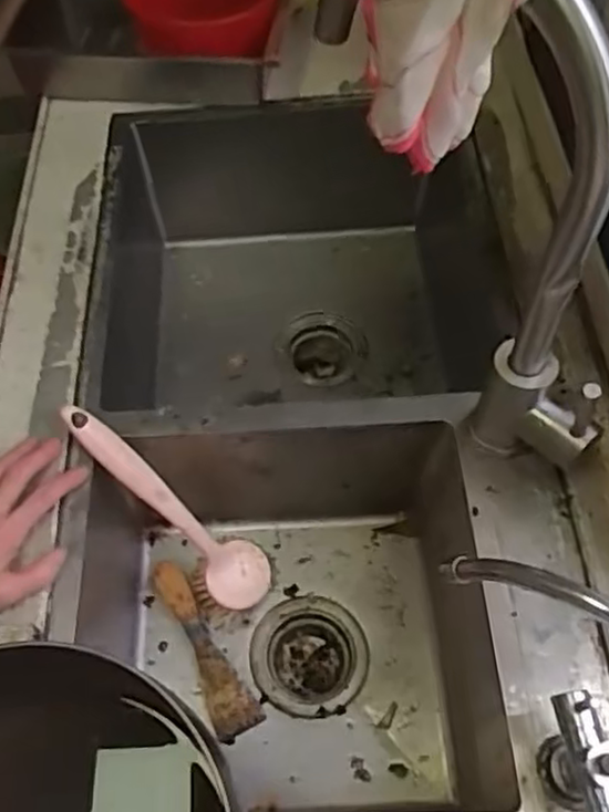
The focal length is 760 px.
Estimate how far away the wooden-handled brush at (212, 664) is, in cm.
71.4
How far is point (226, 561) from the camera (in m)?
0.658
